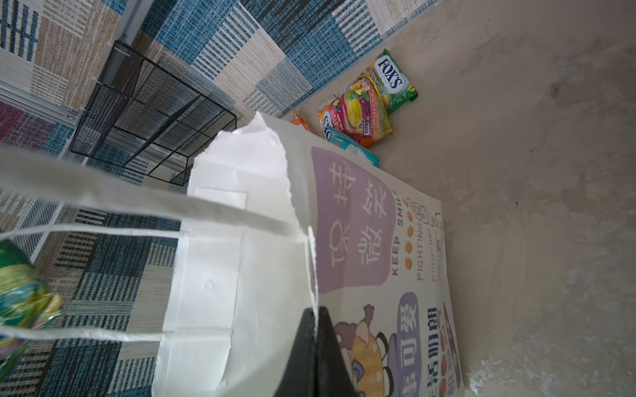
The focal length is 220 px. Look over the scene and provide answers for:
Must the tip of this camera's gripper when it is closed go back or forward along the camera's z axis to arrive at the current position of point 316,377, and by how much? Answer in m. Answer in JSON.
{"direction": "back", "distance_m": 0.028}

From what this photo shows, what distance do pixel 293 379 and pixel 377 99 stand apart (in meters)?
0.435

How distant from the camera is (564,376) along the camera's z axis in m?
0.213

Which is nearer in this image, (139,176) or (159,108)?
(159,108)

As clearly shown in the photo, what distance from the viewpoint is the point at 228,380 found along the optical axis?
0.586 feet

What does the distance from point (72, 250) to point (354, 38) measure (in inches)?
36.90

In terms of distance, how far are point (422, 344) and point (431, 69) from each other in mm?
428

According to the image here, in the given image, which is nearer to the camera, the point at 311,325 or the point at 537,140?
the point at 311,325

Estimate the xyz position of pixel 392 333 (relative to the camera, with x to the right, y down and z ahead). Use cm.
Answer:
(4.9, 8.1, 14.0)

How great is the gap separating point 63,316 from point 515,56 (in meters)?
1.105

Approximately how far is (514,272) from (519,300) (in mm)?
29

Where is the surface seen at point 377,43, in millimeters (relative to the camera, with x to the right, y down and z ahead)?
(152, -345, 541)

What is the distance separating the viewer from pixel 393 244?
0.517 ft

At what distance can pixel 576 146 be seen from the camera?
25.9cm

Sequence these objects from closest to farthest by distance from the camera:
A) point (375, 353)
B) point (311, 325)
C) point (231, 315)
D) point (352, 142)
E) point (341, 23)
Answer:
1. point (311, 325)
2. point (375, 353)
3. point (231, 315)
4. point (352, 142)
5. point (341, 23)

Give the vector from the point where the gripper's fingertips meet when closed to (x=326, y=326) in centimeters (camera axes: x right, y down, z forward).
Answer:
(0.6, -0.6, -1.4)

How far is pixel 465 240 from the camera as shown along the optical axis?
0.296 m

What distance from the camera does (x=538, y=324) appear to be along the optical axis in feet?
0.764

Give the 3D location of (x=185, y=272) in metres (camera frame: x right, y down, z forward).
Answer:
(-0.107, 0.060, 0.187)

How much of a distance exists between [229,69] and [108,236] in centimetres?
61.3

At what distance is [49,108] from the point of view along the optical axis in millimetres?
665

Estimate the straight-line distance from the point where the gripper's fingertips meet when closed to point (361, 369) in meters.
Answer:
0.046

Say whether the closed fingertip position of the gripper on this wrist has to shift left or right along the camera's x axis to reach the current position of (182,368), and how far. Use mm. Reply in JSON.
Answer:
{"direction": "left", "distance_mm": 100}

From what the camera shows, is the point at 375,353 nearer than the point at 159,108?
Yes

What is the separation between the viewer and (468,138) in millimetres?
335

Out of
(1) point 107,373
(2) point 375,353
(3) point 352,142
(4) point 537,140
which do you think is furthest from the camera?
(1) point 107,373

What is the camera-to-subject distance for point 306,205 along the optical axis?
0.102 meters
